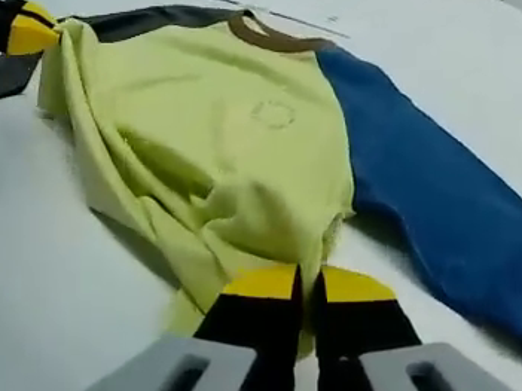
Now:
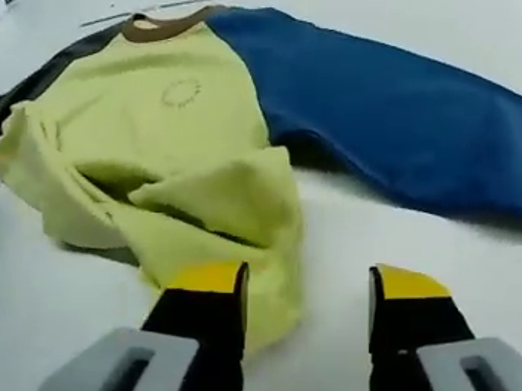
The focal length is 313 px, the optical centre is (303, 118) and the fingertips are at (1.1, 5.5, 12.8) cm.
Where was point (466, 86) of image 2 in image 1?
[517, 213]
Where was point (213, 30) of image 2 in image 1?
[320, 64]
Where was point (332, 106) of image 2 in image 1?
[410, 190]
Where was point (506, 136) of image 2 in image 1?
out of view
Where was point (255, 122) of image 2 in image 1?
[344, 179]
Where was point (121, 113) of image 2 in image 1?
[207, 106]
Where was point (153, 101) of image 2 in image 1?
[243, 110]
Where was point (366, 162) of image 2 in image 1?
[421, 250]
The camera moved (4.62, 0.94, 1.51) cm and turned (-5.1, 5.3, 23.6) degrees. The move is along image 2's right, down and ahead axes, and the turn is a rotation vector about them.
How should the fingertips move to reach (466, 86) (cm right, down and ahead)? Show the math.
Match in image 1: (517, 213)
Lens distortion: too large to triangulate
Depth by eye ≈ 20.2 cm
Right of the camera ≈ 11.6 cm
Down from the camera ≈ -2.3 cm
Offset = (right, down, depth) - fingertips = (11.6, -2.3, 20.2) - (1.1, 5.5, 12.8) = (10.5, -7.8, 7.4) cm
Between the fingers? no
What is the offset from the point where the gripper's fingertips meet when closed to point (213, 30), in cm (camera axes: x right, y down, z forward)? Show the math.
Match in image 1: (320, 64)
Lens distortion: too large to triangulate
Depth by eye ≈ 28.2 cm
Right of the camera ≈ -8.6 cm
Down from the camera ≈ -8.5 cm
Offset = (right, down, depth) - fingertips = (-8.6, -8.5, 28.2) - (1.1, 5.5, 12.8) = (-9.7, -14.0, 15.4) cm
Between the fingers? no
